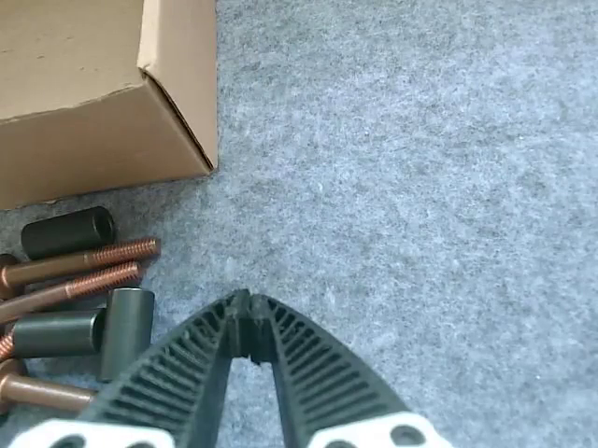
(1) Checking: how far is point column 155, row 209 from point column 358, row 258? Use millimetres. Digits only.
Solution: 98
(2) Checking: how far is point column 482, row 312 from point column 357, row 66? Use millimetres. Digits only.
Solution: 130
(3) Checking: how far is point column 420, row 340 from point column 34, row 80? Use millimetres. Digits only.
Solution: 259
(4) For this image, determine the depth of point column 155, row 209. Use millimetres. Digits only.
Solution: 199
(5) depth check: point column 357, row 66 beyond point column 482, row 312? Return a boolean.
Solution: True
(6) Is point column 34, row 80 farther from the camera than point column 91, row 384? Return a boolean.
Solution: True
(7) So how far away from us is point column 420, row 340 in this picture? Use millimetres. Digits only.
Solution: 157
